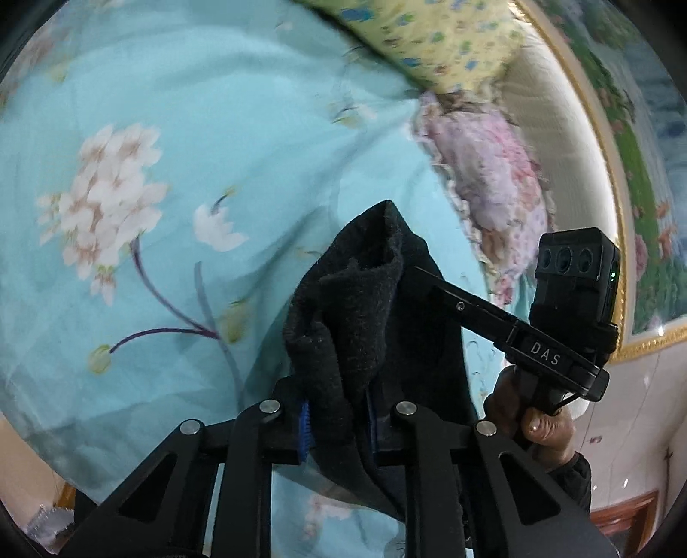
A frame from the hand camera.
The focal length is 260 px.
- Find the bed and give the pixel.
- x=180, y=107
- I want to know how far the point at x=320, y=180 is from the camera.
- 14.9 centimeters
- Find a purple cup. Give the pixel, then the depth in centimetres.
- Purple cup not found
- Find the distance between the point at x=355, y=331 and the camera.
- 9.1 centimeters
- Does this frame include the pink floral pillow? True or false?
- True
